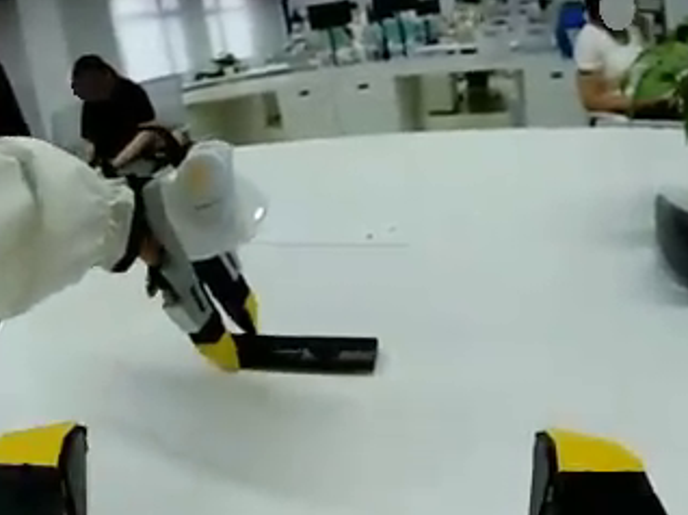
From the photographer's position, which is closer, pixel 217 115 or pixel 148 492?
pixel 148 492

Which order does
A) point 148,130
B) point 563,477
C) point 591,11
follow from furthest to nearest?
point 148,130
point 591,11
point 563,477

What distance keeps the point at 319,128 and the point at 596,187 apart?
7.537ft

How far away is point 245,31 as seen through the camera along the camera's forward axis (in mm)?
4376

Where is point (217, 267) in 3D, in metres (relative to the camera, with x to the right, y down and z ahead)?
(-0.109, 0.009, 0.384)

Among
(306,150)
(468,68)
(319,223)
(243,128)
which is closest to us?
(319,223)

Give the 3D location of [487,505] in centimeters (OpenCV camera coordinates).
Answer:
(9.3, 15.8, 25.0)

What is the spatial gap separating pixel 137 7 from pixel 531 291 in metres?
4.647

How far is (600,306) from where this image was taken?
402 millimetres

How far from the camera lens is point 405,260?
21.37 inches

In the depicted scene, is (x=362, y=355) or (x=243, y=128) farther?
(x=243, y=128)

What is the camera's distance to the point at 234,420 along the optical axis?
0.346 metres

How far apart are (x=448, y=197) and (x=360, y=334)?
1.125 ft

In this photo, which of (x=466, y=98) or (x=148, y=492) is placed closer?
(x=148, y=492)

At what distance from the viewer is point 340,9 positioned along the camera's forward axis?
4.266m

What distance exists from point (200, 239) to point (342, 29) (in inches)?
185.40

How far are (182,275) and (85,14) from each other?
13.232 feet

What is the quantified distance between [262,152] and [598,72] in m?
1.323

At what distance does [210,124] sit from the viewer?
131.36 inches

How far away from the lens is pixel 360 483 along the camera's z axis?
28.2 centimetres

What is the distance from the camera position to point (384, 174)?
83.3 cm

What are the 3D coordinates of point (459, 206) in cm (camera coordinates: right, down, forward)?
(17.3, -7.3, 66.3)

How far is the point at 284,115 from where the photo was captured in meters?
2.793
